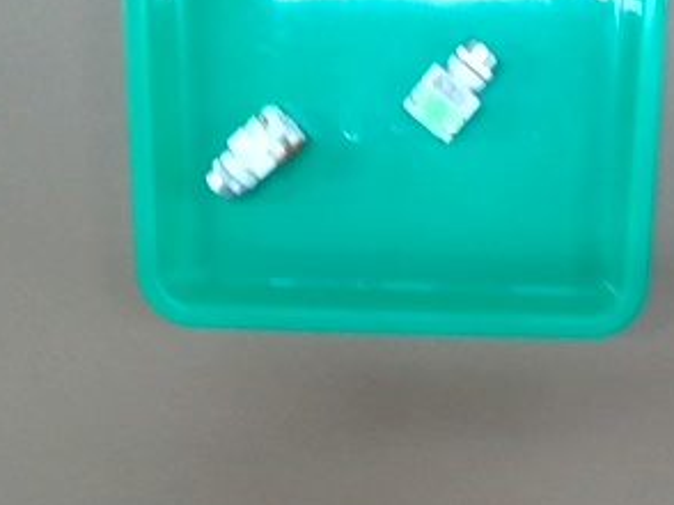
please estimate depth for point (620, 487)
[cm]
Roughly 61.3 centimeters.
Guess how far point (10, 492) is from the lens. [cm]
About 68.4 centimeters.
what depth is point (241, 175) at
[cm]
The camera is 57.9 centimeters from point (241, 175).
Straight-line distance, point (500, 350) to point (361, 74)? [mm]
That's roughly 208 millimeters.
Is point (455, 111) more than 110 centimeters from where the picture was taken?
no
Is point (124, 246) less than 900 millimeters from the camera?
yes
